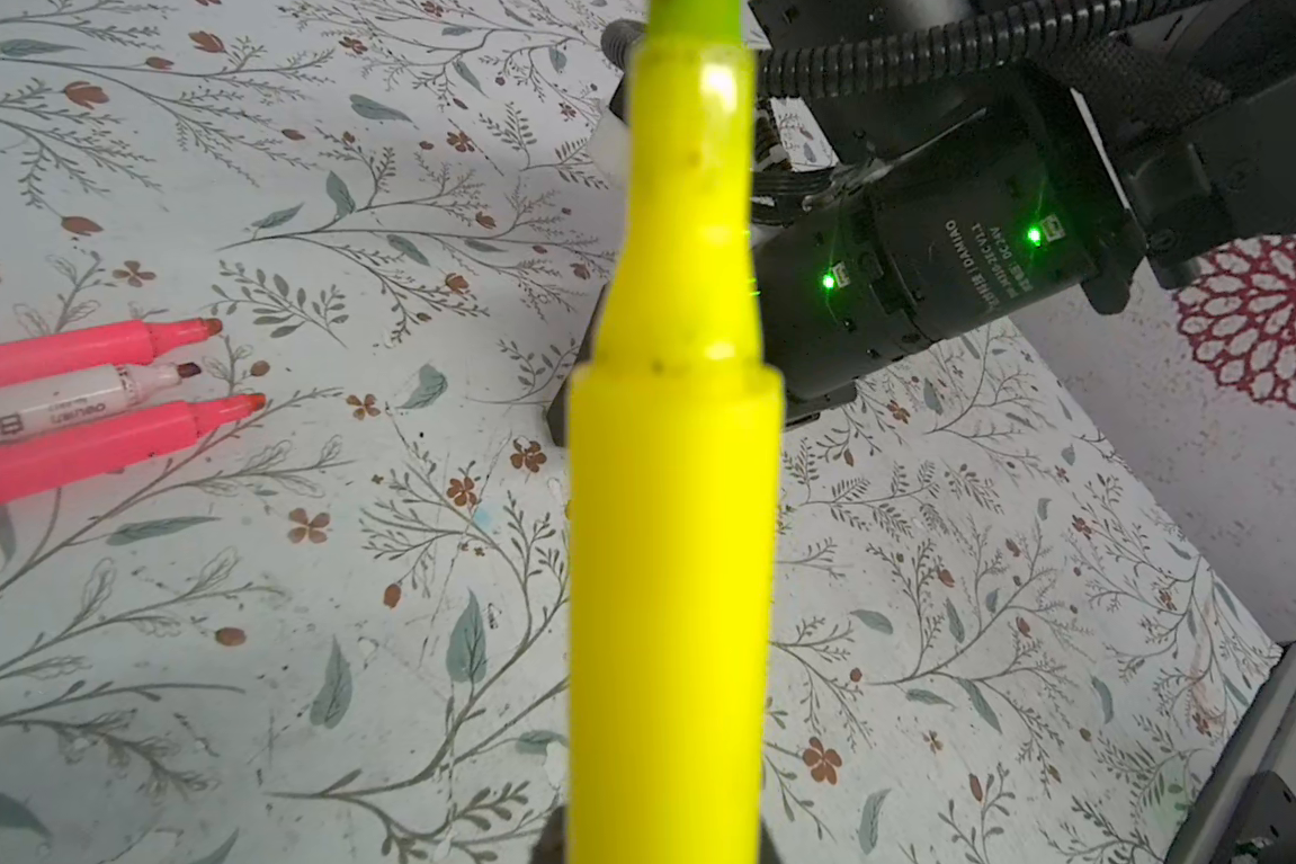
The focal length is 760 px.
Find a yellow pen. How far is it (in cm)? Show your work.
Location: (704, 412)
Endpoints: (570, 511), (775, 512)
Span in the image = √((775 - 570)² + (512 - 511)²) = 205 px
True span ≈ 1.5 cm
Depth = focal length · true span / span in the image = 760 · 1.5 / 205 = 5.6 cm
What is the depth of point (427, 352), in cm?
33.1
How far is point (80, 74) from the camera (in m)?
0.32
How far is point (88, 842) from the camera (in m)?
0.19
